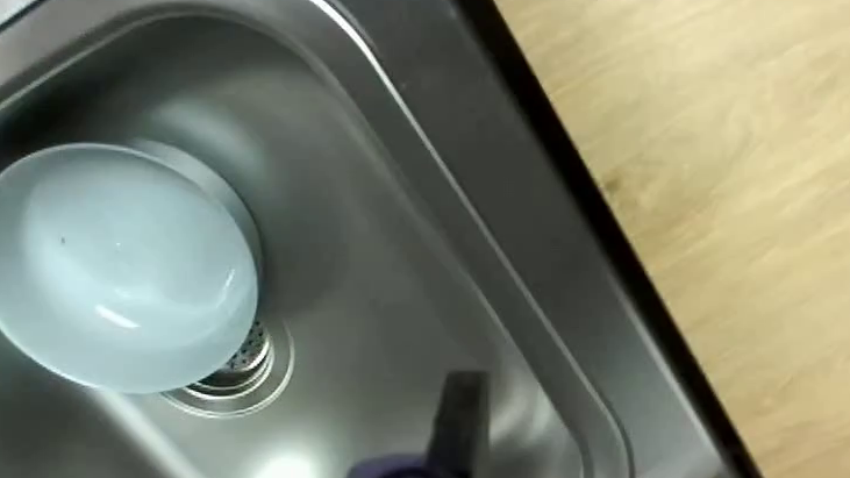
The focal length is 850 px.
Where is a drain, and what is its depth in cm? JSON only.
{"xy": [240, 386], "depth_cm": 66.2}
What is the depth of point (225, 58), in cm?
55.8
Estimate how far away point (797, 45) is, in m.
0.458
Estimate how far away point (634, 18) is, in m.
0.445
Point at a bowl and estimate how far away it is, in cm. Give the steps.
Location: (111, 249)
Edges: (113, 145), (113, 390)
Span in pixels = 390 - 145 = 245 px
Actual span ≈ 16.9 cm
Depth = focal length * actual span / span in pixels = 850 * 16.9 / 245 = 58.6 cm
